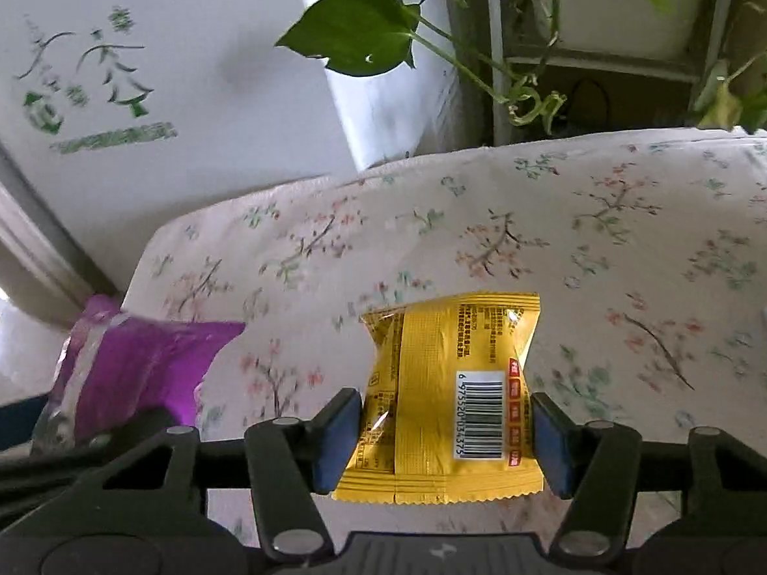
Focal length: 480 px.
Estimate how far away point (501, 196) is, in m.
0.308
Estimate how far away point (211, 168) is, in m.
0.360
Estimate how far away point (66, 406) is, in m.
0.146
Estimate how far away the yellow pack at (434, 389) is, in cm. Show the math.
Physical span ≈ 6.2 cm
Opposite edges: (432, 299), (438, 504)
Apparent span = √((438 − 432)² + (504 − 299)²) = 205 px
Distance = focal length × physical span / apparent span = 480 × 6.2 / 205 = 14.5 cm
